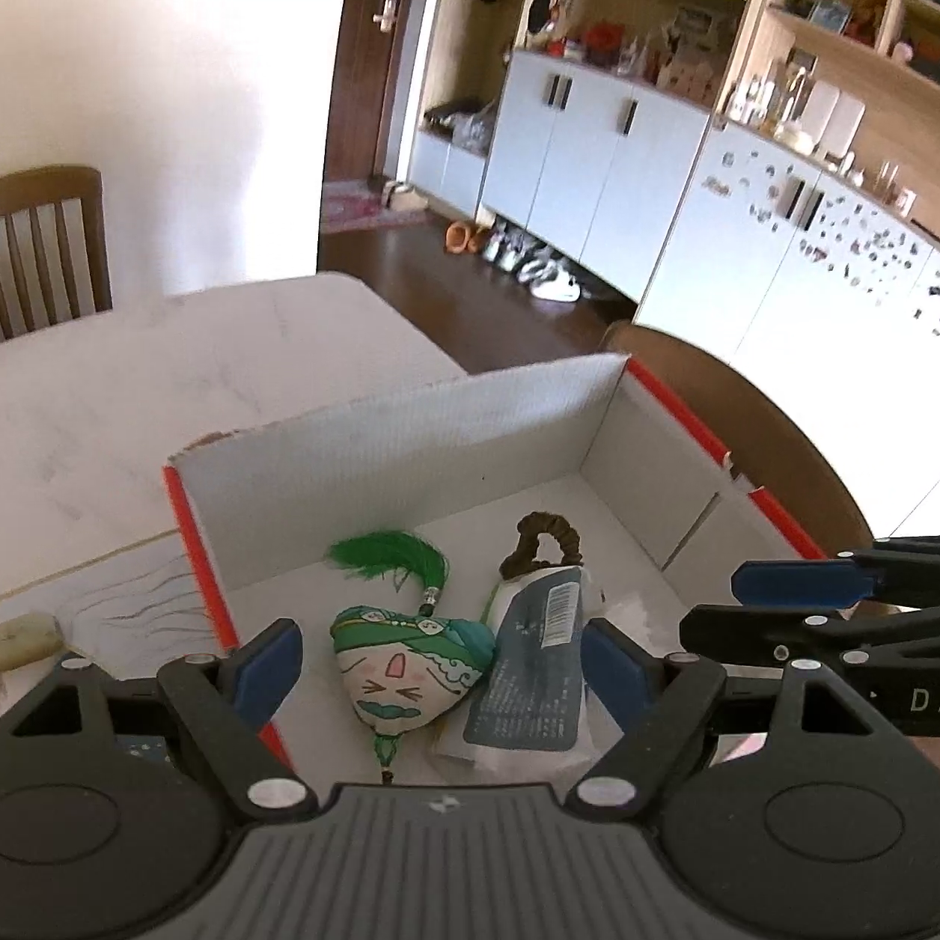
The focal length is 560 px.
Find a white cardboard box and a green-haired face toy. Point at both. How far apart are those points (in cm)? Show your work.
White cardboard box: at (587, 439), depth ≈ 38.5 cm
Green-haired face toy: at (404, 666), depth ≈ 24.8 cm
Difference across the image ≈ 16.7 cm
Depth difference = 38.5 - 24.8 = 13.7 cm
Straight-line distance = √(difference across the image² + depth difference²) = √(16.7² + 13.7²) = 21.6 cm
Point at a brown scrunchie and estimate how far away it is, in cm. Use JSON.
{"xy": [537, 524], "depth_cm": 30.0}
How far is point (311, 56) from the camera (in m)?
0.895
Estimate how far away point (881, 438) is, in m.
1.328
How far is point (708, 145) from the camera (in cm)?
142.1
